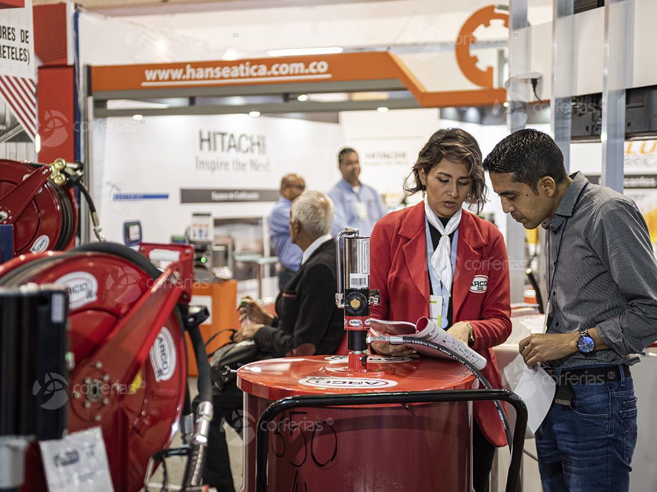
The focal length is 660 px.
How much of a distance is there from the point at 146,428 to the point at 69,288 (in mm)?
356

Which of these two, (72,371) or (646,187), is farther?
(646,187)

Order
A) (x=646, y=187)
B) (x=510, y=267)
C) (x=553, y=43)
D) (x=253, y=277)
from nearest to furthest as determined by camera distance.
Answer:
(x=553, y=43)
(x=510, y=267)
(x=646, y=187)
(x=253, y=277)

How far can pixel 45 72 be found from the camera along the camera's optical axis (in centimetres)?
586

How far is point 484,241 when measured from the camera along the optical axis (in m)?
2.33

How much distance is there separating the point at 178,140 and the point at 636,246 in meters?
6.57

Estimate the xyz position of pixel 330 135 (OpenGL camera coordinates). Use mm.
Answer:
(27, 1667, -10018)

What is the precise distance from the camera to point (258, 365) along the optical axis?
6.82 ft

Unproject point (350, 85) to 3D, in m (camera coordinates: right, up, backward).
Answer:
(0.18, 1.28, -5.29)

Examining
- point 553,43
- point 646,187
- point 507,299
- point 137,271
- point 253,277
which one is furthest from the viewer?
point 253,277

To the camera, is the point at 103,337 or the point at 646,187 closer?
the point at 103,337

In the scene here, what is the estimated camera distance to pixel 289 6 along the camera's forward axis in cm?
1097

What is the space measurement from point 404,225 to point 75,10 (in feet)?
15.8

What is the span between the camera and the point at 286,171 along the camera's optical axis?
9498mm

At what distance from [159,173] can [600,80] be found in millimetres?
5343

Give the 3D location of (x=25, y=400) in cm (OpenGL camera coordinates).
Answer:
(-45, -23, -97)

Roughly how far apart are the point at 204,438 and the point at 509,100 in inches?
122

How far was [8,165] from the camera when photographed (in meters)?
2.68

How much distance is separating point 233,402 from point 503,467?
4.20 ft

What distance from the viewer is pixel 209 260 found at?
652cm

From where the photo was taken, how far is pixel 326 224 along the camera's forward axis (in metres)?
3.12

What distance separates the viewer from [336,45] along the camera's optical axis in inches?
427

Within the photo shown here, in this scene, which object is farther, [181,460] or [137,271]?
[181,460]
